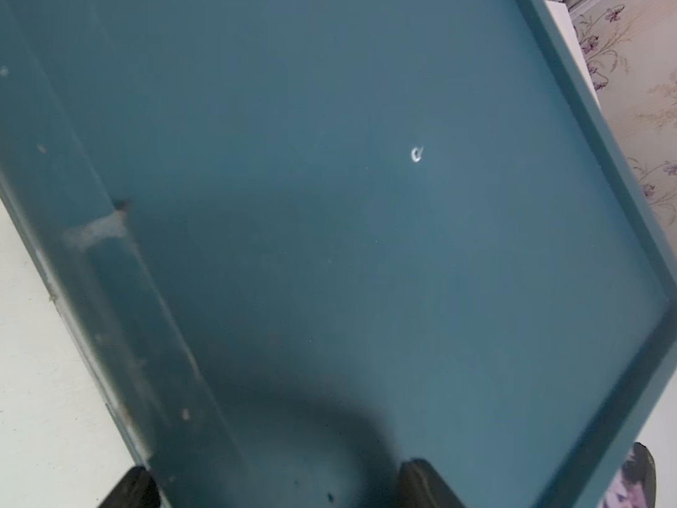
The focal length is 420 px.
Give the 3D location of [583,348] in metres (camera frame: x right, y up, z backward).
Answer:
(0.079, -0.029, -0.152)

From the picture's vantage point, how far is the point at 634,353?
16.8cm

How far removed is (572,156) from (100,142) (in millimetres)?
166

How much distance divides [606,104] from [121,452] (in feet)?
2.53

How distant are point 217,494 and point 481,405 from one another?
79 mm

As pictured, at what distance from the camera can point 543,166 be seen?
0.16 metres

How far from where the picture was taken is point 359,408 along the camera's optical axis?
0.10 metres

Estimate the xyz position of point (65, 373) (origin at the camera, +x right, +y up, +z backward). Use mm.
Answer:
(-166, -68, -238)

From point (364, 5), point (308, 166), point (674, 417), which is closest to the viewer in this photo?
point (308, 166)

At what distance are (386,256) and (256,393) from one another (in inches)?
1.87

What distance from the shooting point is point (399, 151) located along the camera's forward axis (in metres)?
0.12

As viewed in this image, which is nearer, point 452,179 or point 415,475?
point 415,475

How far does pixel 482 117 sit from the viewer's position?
5.79 inches

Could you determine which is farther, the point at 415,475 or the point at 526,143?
the point at 526,143

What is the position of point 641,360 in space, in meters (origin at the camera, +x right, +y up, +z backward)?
(0.107, -0.035, -0.167)

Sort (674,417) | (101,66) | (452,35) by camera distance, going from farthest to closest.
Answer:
(674,417)
(452,35)
(101,66)

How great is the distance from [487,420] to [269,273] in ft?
0.24

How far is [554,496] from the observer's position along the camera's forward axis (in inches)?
5.12

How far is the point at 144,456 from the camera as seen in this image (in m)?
0.07

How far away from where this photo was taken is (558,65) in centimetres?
17.6

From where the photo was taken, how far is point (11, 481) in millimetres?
215

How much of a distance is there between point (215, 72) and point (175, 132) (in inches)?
0.71

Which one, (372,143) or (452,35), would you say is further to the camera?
(452,35)
